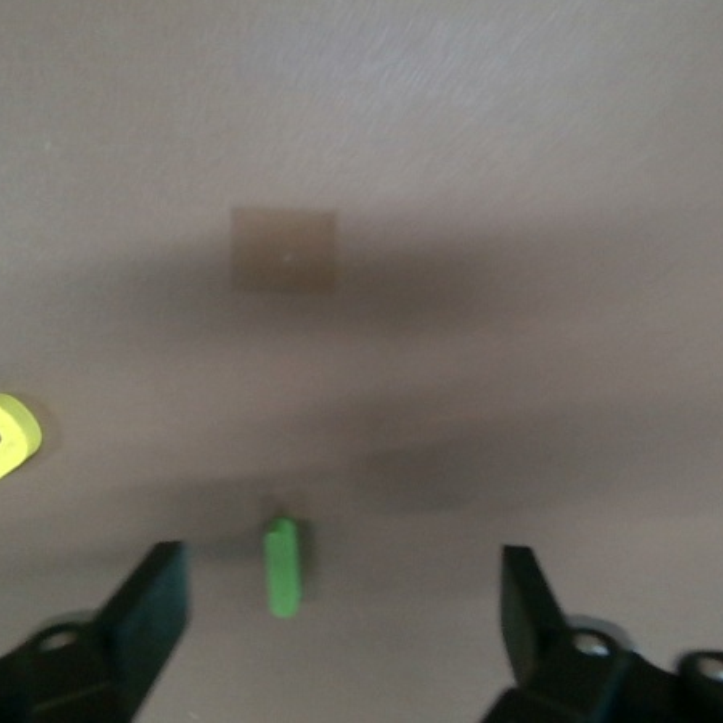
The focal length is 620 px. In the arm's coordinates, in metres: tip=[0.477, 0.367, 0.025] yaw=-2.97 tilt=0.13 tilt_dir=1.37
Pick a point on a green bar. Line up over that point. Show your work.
Green bar: at (283, 534)
Where the gripper would land: (359, 504)
Gap right in the picture ≈ -0.024 m
Gap up in the picture ≈ -0.007 m
Picture right, in the arm's axes = (cos(yaw), sin(yaw)) = (cos(-2.97), sin(-2.97)) = (-0.985, -0.171)
Picture up, in the arm's axes = (-sin(yaw), cos(yaw)) = (0.171, -0.985)
Move = gap right * picture right + gap up * picture up = -0.024 * (-0.985, -0.171) + (-0.007) * (0.171, -0.985) = (0.022, 0.011) m
Goal = tip + move = (0.477, 0.367) + (0.022, 0.011) = (0.499, 0.378) m
Distance to move = sqrt(0.022^2 + 0.011^2) = 0.025 m
Lined up to begin with (within 0.02 m)? 0.025 >= 0.02, so no
